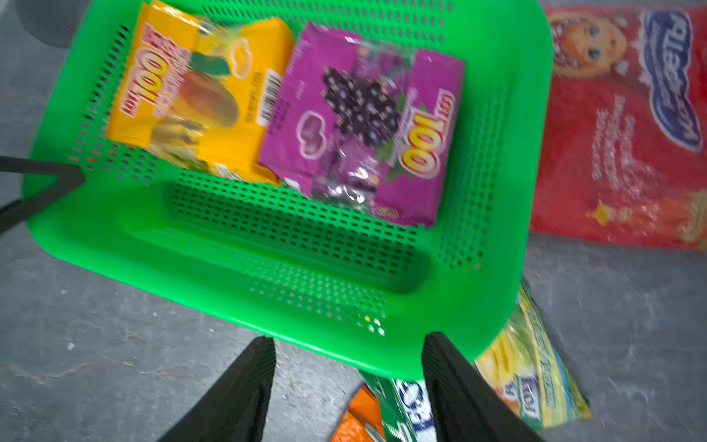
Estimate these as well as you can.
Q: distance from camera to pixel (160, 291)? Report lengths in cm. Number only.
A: 16.6
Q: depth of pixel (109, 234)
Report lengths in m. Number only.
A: 0.211
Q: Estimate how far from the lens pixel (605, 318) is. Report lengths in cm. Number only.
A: 22.0
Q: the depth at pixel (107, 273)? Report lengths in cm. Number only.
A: 17.5
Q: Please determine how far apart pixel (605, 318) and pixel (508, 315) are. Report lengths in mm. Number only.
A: 160
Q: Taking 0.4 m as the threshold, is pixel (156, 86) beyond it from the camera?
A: Nope.
